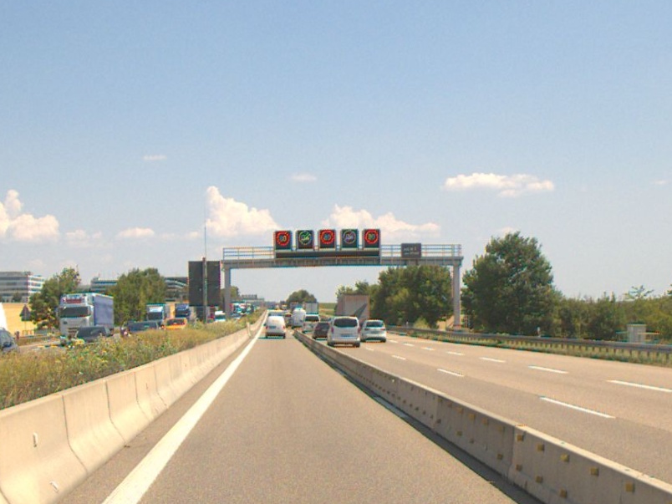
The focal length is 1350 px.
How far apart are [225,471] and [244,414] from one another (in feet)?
28.6

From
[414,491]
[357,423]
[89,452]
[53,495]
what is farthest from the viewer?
[357,423]

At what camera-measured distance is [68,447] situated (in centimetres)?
1306

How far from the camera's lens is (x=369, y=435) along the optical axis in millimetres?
18767

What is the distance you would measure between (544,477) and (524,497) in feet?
1.04

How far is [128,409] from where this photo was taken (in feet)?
61.0

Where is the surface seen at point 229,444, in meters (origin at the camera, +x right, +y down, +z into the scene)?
(-1.37, 2.36, 17.24)

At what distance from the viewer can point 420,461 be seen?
15224 mm

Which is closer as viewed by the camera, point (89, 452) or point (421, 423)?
point (89, 452)

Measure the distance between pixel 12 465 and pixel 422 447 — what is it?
25.2ft

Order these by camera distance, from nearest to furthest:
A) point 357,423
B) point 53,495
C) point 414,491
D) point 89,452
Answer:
point 53,495 < point 414,491 < point 89,452 < point 357,423

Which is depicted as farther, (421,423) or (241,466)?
(421,423)

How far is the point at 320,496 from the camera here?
12017 mm

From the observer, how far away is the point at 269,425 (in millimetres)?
20440

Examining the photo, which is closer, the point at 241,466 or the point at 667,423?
the point at 241,466

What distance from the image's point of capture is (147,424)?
19461 mm

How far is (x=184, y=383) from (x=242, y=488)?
55.4 ft

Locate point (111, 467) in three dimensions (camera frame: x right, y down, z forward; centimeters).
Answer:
(-239, 219, 1422)

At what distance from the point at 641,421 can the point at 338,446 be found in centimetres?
687

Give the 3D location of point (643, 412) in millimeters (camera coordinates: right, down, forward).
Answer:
(5463, 2731, 24056)

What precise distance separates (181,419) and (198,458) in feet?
19.8

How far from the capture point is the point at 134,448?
1649 centimetres

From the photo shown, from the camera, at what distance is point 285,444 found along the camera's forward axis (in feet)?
56.7
